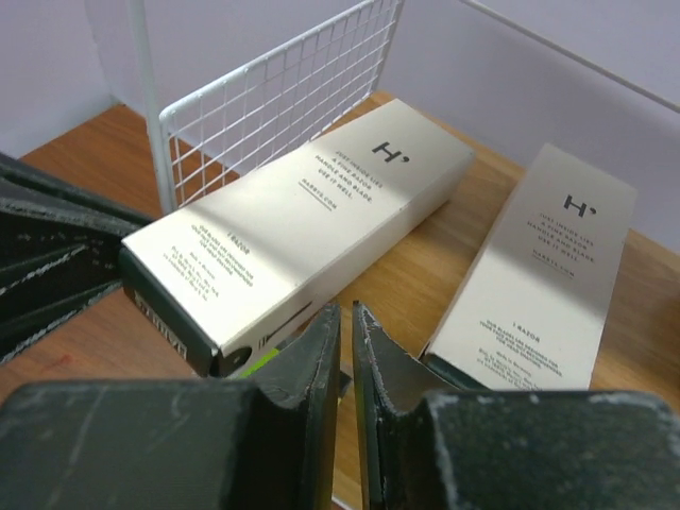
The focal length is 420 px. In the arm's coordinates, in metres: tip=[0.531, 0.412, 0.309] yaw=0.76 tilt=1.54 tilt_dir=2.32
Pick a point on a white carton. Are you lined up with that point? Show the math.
White carton: pixel (521, 328)
Where the gripper would land if it went straight down: (344, 311)
Gap right in the picture ~ 0.067 m
Gap up in the picture ~ 0.000 m
Picture right, in the arm's axes = (cos(yaw), sin(yaw)) = (cos(0.76), sin(0.76)) = (0.725, 0.689)
Picture up, in the arm's axes = (-sin(yaw), cos(yaw)) = (-0.689, 0.725)
Move = gap right * picture right + gap up * picture up = 0.067 * (0.725, 0.689) + 0.000 * (-0.689, 0.725) = (0.049, 0.046) m
Target = tip + move = (0.531, 0.412) + (0.049, 0.046) = (0.580, 0.458) m
Distance to move = sqrt(0.049**2 + 0.046**2) = 0.067 m
Lined up (within 0.02 m)? 0.067 >= 0.02, so no
